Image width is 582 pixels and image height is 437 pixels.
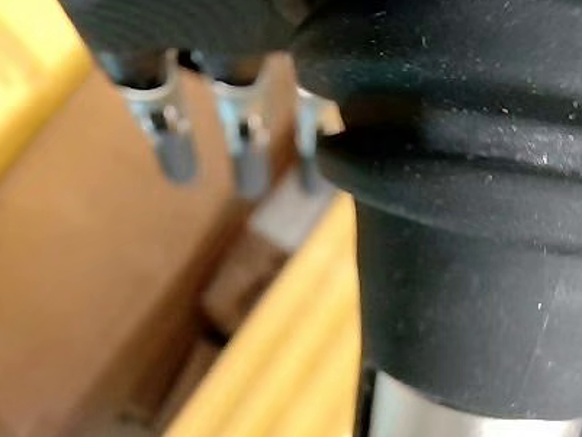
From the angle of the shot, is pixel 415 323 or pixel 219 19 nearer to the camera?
pixel 415 323

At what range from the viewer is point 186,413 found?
0.450ft

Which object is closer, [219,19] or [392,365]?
[392,365]

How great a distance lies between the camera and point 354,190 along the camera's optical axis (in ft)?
0.19

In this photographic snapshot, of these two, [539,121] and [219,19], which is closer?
[539,121]

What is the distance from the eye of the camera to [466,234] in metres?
0.05

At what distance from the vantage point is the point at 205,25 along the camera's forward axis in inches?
3.44

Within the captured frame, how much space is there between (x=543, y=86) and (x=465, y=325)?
2.7 centimetres

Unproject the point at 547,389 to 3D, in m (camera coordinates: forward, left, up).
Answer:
(0.053, -0.031, -0.021)

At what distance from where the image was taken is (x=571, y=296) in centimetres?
5.1

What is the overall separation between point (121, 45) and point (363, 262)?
0.239 ft

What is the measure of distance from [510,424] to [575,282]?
19 mm

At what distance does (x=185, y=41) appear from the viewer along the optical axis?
93 millimetres

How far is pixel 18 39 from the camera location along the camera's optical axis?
0.49 metres

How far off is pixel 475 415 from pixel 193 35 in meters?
0.08

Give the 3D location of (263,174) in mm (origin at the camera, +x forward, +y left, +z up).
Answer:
(165, 10, 15)

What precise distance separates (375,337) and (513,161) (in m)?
0.03

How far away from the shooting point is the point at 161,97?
131mm

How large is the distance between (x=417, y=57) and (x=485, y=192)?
0.02 m

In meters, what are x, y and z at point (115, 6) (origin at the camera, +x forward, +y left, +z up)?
(0.087, 0.033, 0.039)

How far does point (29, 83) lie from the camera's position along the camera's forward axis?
0.51m
